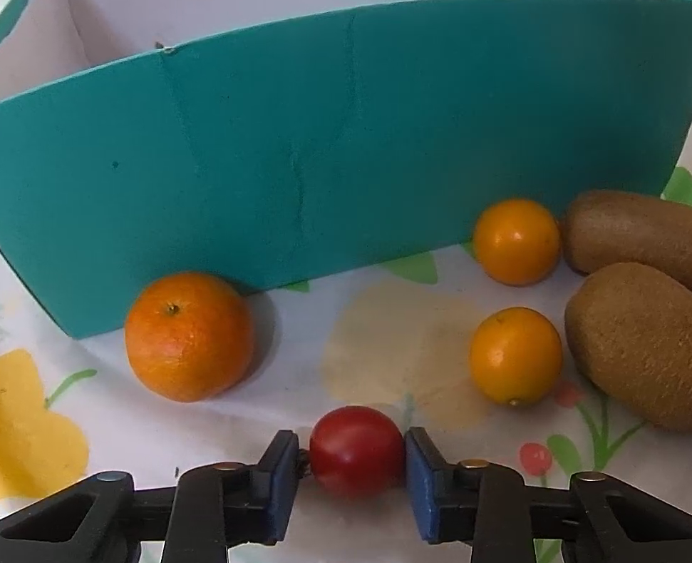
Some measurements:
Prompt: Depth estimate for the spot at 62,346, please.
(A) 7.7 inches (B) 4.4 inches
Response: (A)

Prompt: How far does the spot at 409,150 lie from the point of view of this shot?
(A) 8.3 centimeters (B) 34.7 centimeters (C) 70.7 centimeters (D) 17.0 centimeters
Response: (D)

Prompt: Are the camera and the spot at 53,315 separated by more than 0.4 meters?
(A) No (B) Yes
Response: (A)

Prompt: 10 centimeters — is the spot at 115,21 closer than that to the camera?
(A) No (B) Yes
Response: (A)

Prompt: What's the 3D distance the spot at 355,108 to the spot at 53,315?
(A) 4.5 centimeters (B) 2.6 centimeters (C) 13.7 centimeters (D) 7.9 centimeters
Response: (C)

